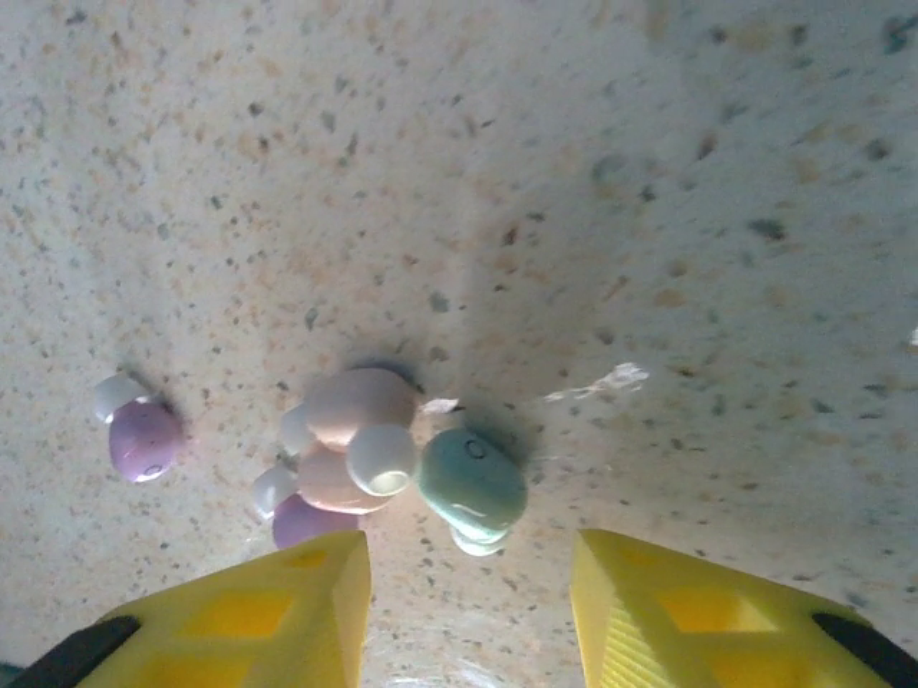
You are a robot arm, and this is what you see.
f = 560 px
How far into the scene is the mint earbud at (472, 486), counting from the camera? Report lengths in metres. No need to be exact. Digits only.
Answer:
0.09
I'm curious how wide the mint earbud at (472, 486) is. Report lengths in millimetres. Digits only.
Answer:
16
